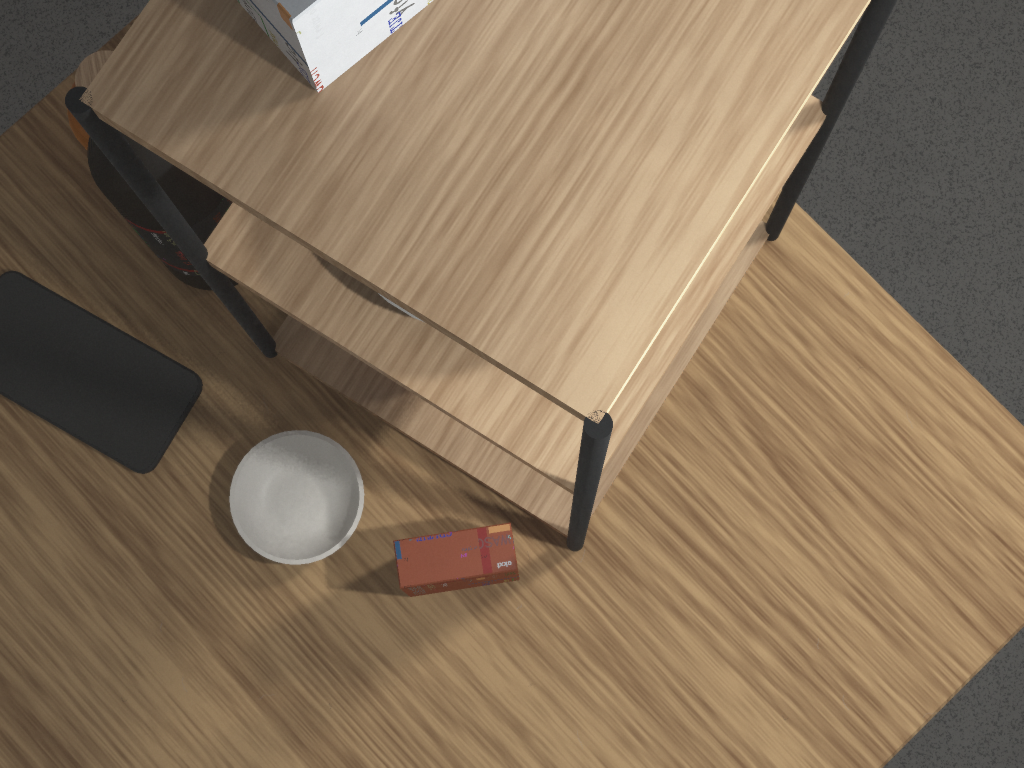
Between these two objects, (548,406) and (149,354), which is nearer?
(548,406)

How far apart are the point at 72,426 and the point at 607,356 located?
0.587 m

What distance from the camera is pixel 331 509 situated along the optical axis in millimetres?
1146

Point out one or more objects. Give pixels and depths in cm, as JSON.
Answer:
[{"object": "box", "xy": [456, 560], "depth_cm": 105.5}, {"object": "bowl", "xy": [296, 497], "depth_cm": 114.8}]

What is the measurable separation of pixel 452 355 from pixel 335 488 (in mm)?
266

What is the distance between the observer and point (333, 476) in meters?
1.148

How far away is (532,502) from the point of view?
1.135 meters

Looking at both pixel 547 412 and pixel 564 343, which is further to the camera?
pixel 547 412

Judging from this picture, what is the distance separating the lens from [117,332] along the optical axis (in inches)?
45.87

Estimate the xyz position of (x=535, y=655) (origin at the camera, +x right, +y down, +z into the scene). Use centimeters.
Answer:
(1.5, 17.4, 113.1)

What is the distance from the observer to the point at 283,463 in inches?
45.27

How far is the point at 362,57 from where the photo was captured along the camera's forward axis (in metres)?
0.687

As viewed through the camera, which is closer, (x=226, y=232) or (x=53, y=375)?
(x=226, y=232)

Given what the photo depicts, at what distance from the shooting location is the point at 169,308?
1.176m

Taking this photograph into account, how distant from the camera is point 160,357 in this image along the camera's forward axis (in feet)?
3.811

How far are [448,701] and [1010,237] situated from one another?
110.7cm

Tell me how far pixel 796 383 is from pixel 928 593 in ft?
0.521

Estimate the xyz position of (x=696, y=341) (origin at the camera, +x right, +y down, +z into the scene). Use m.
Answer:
(0.120, -0.028, 1.152)
